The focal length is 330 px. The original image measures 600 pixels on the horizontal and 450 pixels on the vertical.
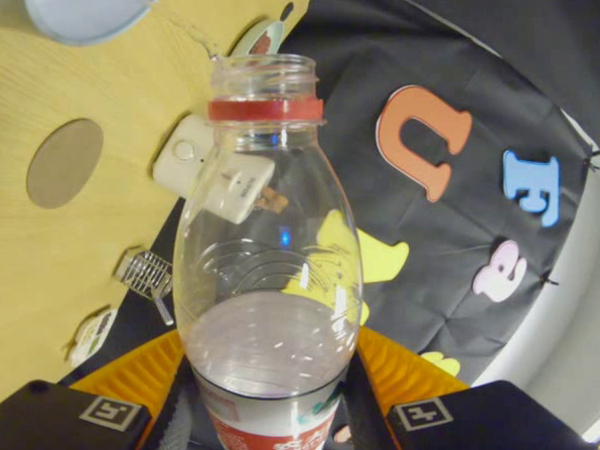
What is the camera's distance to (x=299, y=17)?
722 millimetres

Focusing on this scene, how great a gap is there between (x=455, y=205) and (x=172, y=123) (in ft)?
2.815

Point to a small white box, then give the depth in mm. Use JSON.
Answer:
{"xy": [182, 154], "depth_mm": 432}

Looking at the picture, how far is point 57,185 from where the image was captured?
283 mm

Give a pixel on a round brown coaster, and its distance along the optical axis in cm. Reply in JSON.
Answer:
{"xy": [64, 163], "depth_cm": 27.5}

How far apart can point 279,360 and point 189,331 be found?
31 mm

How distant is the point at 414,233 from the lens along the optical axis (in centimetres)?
93.9

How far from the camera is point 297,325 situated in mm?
94

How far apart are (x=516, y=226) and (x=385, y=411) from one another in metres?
1.255

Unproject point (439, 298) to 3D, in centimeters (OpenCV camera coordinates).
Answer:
(46.3, 28.4, 100.7)

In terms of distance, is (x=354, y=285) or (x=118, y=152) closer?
(x=354, y=285)

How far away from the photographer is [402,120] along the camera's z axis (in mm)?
873

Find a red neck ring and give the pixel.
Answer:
(267, 112)

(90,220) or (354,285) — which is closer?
(354,285)

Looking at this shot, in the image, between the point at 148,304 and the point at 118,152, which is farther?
the point at 148,304

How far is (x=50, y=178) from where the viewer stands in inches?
10.45

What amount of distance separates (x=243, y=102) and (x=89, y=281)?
1.894 ft

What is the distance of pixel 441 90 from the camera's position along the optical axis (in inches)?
35.00

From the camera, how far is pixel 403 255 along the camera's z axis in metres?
0.940

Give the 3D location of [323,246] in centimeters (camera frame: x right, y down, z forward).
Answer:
(0.7, 0.7, 9.3)
